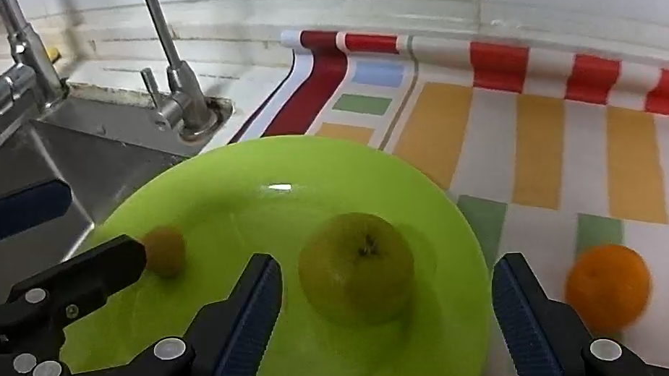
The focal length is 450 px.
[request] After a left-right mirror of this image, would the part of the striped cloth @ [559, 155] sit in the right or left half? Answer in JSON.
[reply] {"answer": "left"}
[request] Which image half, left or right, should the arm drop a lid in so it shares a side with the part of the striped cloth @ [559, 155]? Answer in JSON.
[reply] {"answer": "right"}
